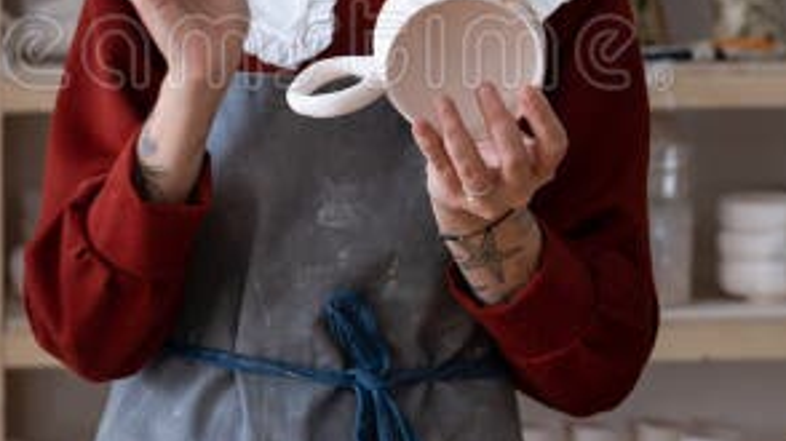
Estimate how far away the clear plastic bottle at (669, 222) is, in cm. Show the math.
Opposite edges: (673, 136), (673, 307)
Physical size ≈ 24.0 cm
Size in pixels = 307 − 136 = 171 px
Focal length ≈ 2140 px
Distance = focal length × physical size / size in pixels = 2140 × 24.0 / 171 = 300.4 cm
